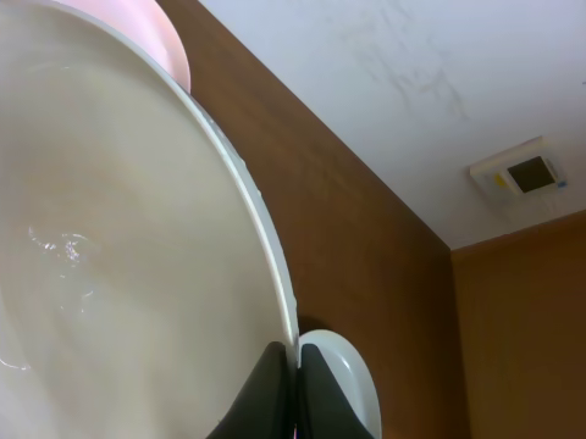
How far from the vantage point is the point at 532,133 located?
0.615 metres

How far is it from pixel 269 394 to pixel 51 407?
113 mm

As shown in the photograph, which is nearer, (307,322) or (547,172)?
(307,322)

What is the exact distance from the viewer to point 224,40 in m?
0.531

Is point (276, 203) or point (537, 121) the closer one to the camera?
point (276, 203)

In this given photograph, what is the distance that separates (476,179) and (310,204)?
332 millimetres

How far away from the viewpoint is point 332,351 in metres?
0.458

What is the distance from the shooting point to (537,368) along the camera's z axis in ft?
2.159

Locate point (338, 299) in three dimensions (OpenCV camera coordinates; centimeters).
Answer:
(6.0, 10.6, 52.4)

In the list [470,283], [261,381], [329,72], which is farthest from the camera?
[470,283]

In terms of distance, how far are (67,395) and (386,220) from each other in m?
0.621

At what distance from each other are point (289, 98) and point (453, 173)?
0.323 m

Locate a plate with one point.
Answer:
[62,244]

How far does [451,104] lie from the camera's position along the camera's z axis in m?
0.594

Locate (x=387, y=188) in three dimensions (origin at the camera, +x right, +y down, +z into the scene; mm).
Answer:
(179, -59, 752)

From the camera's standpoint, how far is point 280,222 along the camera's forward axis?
48.9 centimetres

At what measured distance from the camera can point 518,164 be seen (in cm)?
64.9

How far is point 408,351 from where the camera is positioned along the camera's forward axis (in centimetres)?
61.2
